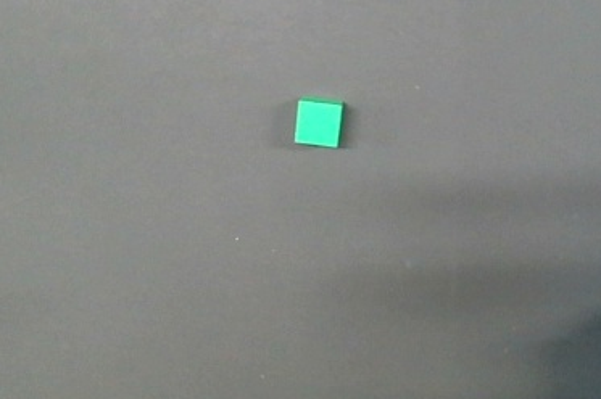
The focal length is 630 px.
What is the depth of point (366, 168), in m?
0.56
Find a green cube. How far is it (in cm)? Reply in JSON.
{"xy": [321, 116], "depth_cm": 52.6}
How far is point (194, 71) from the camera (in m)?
0.54
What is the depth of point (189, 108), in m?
0.54
